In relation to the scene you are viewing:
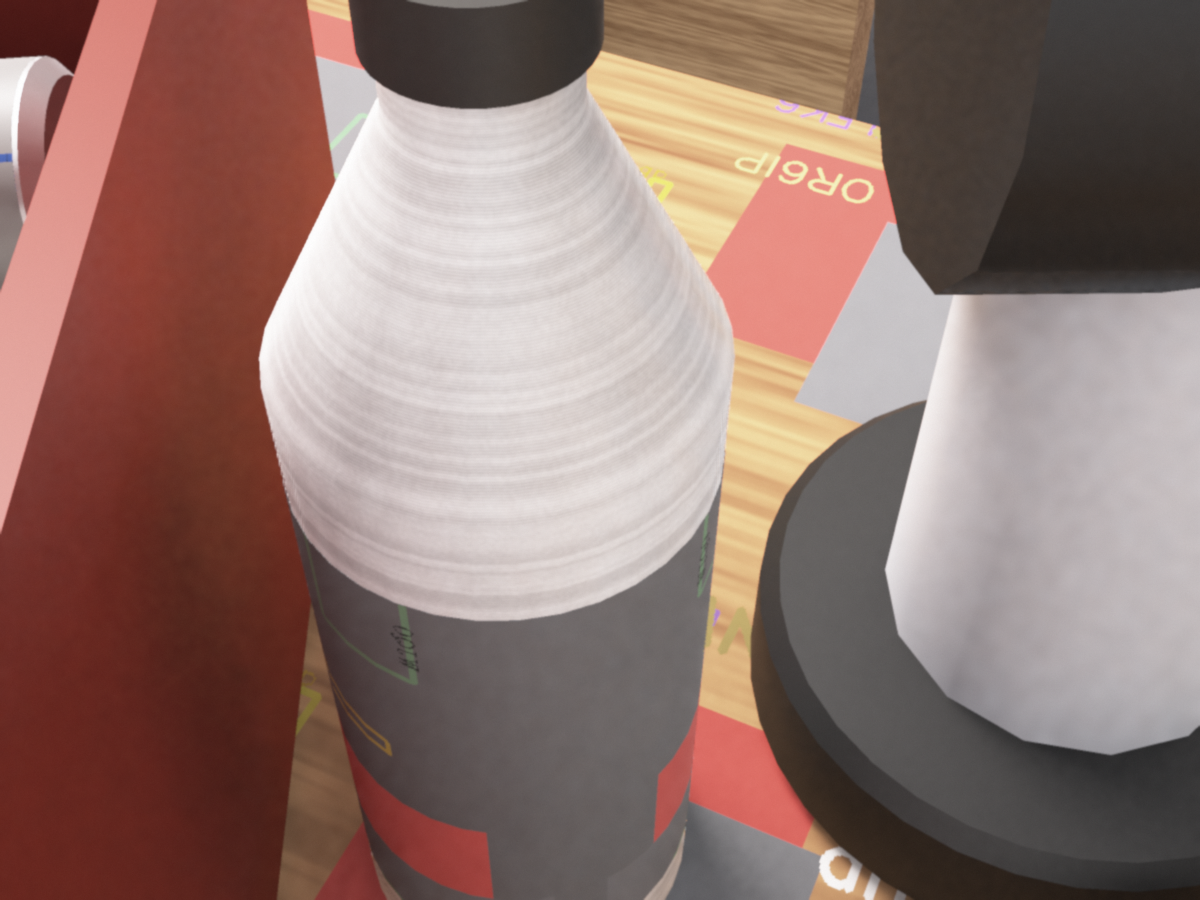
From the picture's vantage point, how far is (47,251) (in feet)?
0.640

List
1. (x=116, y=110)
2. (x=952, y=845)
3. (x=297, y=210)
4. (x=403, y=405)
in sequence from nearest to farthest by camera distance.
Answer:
(x=403, y=405), (x=116, y=110), (x=952, y=845), (x=297, y=210)

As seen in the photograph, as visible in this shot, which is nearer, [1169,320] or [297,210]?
[1169,320]

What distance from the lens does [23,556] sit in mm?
171

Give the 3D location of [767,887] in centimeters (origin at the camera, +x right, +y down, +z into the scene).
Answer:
(3.6, 9.4, 32.0)

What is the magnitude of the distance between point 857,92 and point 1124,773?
1618 mm

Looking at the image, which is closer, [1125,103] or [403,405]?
[1125,103]

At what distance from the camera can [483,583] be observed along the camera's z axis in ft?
0.672

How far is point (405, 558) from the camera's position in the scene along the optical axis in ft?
0.669

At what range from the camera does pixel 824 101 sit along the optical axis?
177.6cm

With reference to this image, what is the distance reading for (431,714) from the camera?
234mm

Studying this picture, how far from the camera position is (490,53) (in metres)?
0.164

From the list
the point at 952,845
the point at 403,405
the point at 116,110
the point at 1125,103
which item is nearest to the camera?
the point at 1125,103

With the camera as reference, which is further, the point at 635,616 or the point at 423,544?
the point at 635,616

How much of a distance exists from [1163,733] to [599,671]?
5.43 inches

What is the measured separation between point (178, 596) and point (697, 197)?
0.898 ft

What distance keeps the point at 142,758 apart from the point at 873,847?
16.0cm

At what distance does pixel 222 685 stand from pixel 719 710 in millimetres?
126

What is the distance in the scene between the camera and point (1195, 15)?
16.5 cm

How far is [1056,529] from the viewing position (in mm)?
261

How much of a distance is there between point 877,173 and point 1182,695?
237 millimetres

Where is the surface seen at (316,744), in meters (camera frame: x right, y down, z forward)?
(-0.065, 0.068, 0.343)

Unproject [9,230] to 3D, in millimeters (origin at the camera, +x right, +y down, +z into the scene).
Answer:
(-121, -45, 307)
